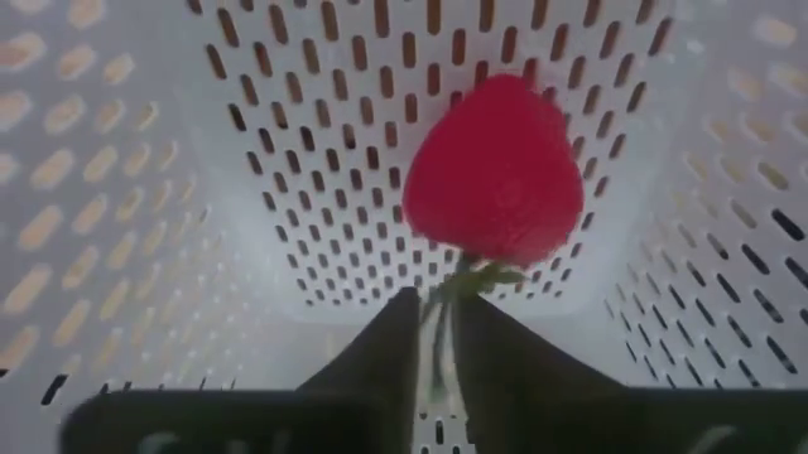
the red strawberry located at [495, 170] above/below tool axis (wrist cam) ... 0.03 meters up
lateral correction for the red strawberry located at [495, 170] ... right
